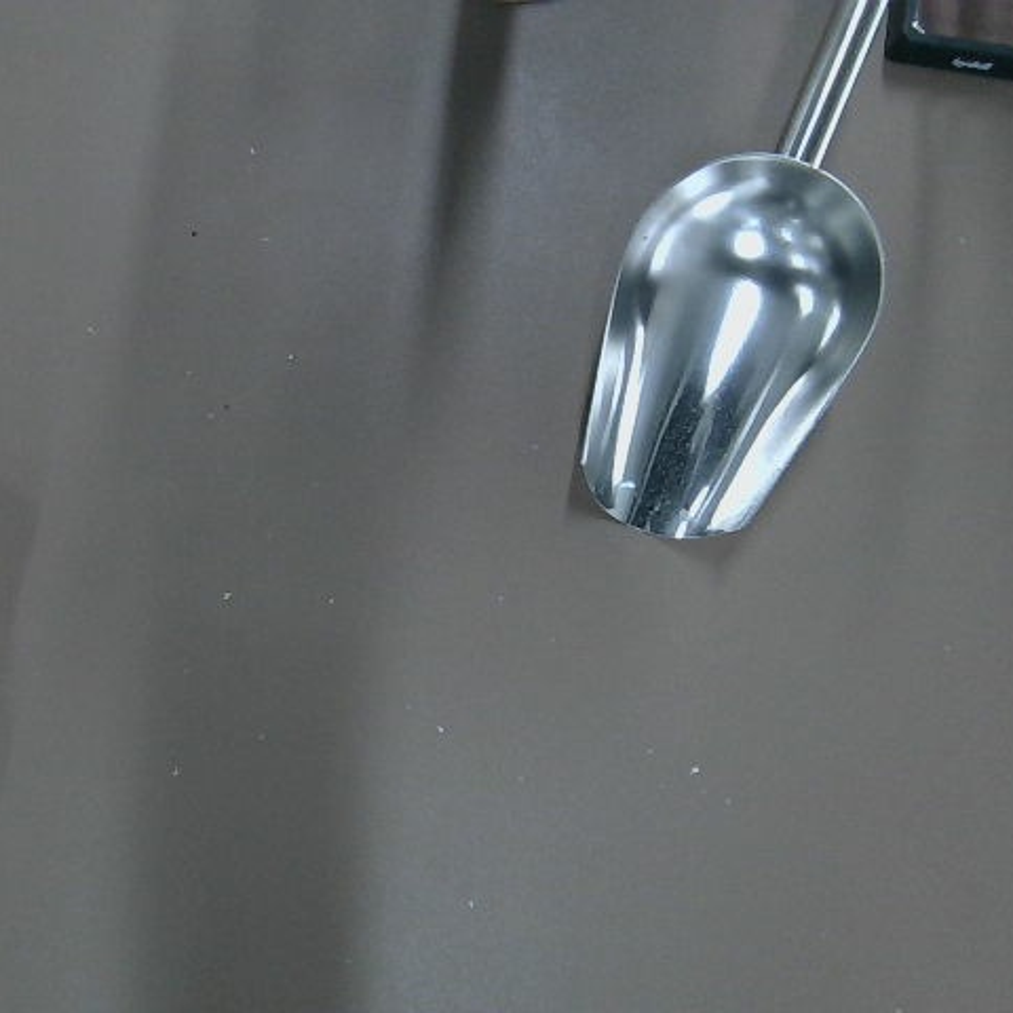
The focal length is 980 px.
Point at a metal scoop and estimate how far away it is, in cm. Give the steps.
Pixel: (739, 349)
Edge pixels: (641, 222), (880, 306)
Span in the image = √((880 − 641)² + (306 − 222)²) = 253 px
Actual span ≈ 9.8 cm
Depth = focal length × actual span ÷ span in the image = 980 × 9.8 ÷ 253 = 38.0 cm
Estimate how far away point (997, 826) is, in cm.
39.0
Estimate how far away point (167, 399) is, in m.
0.41
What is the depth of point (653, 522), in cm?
39.5
